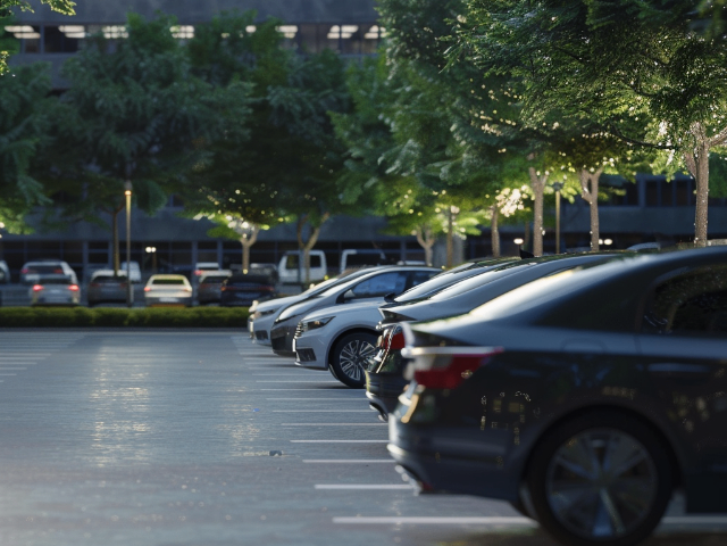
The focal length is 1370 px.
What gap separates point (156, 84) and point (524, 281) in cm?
3984

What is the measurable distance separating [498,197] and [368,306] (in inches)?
938

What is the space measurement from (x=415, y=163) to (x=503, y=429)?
30.5 metres

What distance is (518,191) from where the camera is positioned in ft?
132

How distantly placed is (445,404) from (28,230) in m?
53.3

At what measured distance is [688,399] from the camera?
24.8 ft

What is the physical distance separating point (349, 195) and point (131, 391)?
109ft

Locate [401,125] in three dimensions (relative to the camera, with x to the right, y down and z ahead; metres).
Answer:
(1.07, -4.14, 38.69)

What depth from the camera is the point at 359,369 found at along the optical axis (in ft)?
60.5

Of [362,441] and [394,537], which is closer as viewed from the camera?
[394,537]

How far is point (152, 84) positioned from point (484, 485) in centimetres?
4488

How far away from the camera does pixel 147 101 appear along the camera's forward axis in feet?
165

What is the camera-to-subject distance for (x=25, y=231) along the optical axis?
58.0 m

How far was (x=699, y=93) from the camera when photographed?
52.3 ft

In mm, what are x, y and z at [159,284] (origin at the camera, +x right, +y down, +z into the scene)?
(-7693, 450, 51844)

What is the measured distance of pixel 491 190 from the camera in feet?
128

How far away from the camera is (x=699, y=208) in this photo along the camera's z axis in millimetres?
22859

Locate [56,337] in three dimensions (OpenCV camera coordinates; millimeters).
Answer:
(-7449, 1556, 33312)

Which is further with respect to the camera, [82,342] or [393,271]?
[82,342]

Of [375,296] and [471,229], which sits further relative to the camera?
[471,229]

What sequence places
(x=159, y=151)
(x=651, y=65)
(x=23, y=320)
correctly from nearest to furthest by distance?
(x=651, y=65) → (x=23, y=320) → (x=159, y=151)

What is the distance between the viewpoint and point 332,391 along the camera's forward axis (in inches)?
711

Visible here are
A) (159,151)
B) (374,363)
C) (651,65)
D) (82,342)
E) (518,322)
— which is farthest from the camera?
(159,151)
